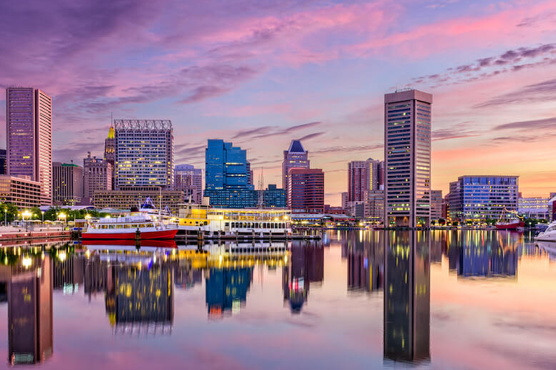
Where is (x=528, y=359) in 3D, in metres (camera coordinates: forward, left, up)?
(29.12, -14.49, -10.15)

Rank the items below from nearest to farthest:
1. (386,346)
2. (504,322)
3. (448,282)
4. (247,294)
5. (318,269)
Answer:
(386,346) < (504,322) < (247,294) < (448,282) < (318,269)

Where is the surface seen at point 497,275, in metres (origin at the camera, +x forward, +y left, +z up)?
(68.00, -29.97, -12.45)

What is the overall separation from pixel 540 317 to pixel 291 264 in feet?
140

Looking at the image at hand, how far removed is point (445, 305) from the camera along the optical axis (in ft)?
149

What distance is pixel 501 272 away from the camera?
7249 cm

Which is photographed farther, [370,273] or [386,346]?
[370,273]

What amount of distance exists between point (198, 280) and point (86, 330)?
81.9ft

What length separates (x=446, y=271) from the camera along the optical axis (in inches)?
2855

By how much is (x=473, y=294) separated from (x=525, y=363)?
24.3 metres

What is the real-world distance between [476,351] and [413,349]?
3.71 m

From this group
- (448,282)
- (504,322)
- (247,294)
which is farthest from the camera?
(448,282)

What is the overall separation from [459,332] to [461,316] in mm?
5532

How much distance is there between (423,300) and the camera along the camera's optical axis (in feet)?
157

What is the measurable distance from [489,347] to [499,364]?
355 cm

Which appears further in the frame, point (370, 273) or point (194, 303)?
point (370, 273)

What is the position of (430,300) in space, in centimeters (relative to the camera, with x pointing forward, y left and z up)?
(4799, -1475, -1123)

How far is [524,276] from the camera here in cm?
6674

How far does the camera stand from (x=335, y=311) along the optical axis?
41944 mm

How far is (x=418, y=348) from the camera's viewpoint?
3136cm

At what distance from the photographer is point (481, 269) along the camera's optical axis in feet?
249

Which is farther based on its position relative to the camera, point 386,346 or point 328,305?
point 328,305

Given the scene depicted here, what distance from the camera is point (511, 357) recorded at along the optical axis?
29.5 m
